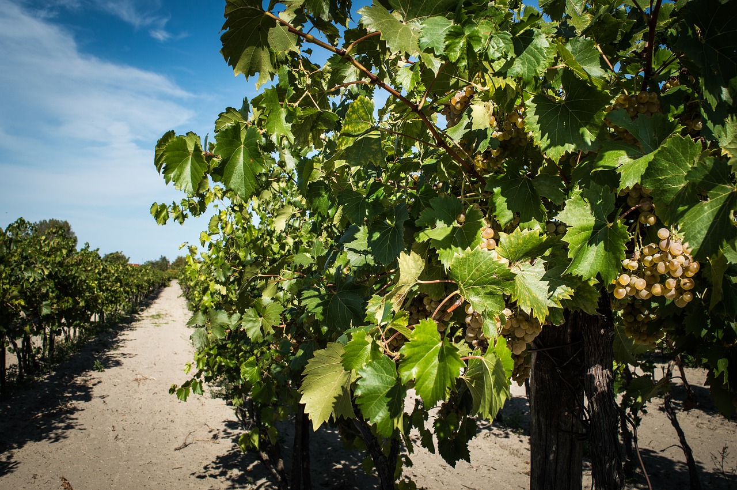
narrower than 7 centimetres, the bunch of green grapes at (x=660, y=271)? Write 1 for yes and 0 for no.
0
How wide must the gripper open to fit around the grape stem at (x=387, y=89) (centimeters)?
About 0.7 centimetres
